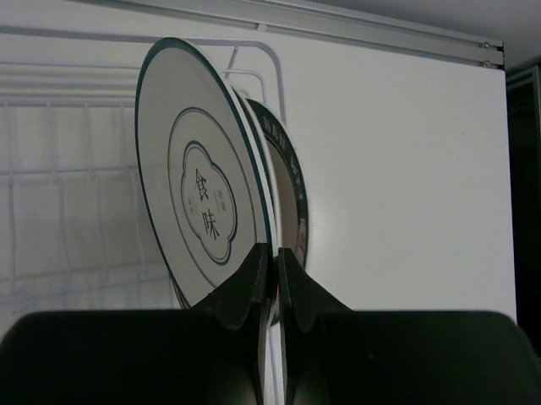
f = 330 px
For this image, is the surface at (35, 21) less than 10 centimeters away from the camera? no
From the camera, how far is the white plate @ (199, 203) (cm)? about 19.6 centimeters
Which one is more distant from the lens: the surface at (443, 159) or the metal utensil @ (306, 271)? I'd need a view that shows the metal utensil, and this one doesn't.
